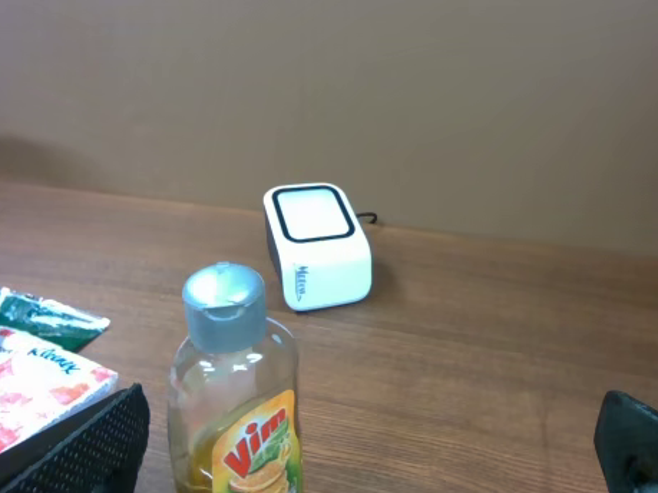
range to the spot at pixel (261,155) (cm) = 64.4
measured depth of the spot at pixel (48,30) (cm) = 64.7
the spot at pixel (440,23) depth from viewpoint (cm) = 50.9
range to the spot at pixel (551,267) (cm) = 53.5
